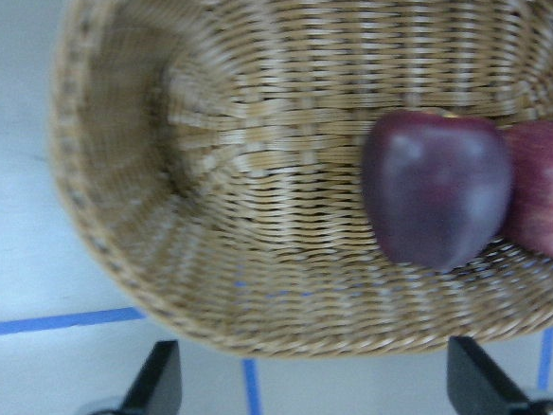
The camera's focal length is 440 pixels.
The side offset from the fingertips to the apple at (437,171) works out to 7cm right.
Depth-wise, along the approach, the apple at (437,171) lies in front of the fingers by 7cm.
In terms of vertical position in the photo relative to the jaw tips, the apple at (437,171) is further up.
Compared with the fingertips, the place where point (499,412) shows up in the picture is lower.
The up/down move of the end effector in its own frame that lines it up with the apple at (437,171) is 6cm up.
